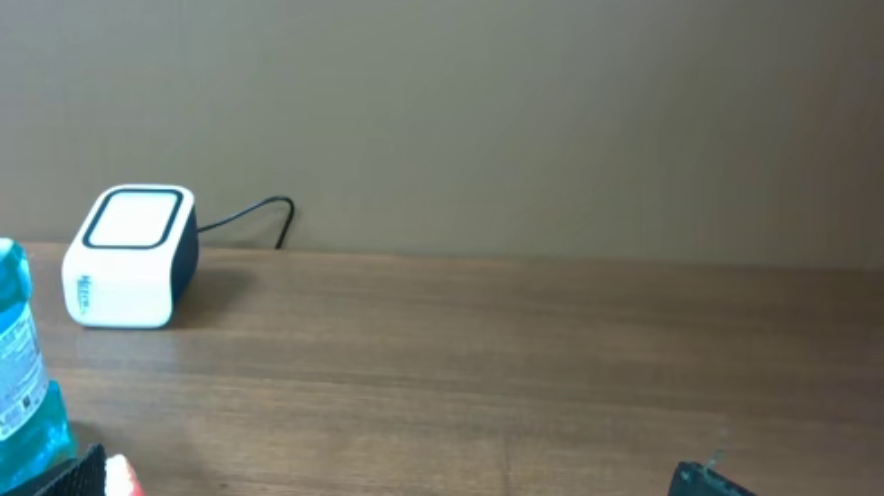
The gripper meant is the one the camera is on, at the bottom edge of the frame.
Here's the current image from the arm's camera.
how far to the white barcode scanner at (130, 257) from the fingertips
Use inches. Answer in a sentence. The straight-line distance between the gripper tips and the white barcode scanner at (130, 257) is 17.0 inches.
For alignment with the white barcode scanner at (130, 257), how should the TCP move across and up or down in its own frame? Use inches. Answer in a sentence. The gripper should go 8.2 inches to the left and 4.4 inches down.
